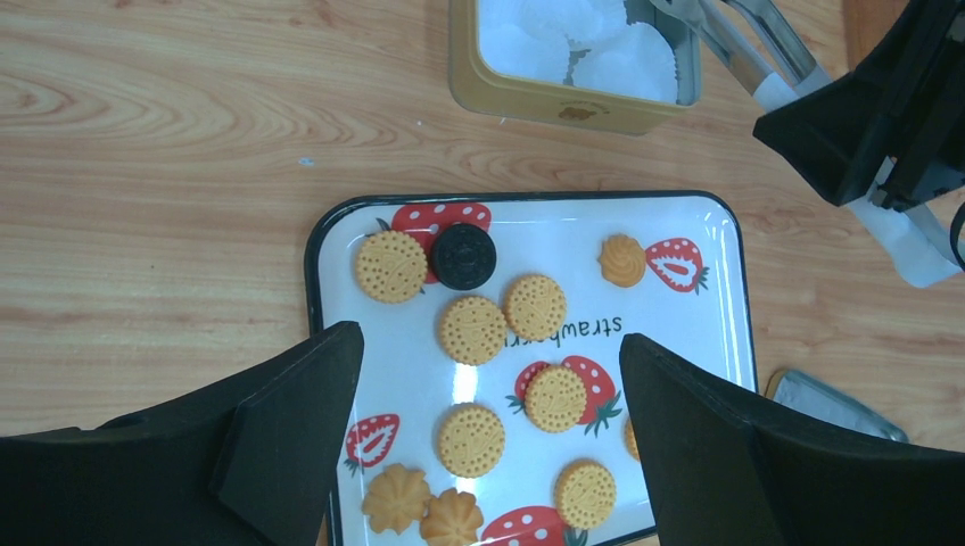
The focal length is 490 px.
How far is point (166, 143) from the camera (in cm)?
29.4
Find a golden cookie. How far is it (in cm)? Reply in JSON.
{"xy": [390, 261], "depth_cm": 32.2}
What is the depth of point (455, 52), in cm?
34.8
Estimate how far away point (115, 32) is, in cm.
28.9
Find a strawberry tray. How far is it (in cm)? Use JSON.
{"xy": [551, 228], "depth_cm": 37.4}
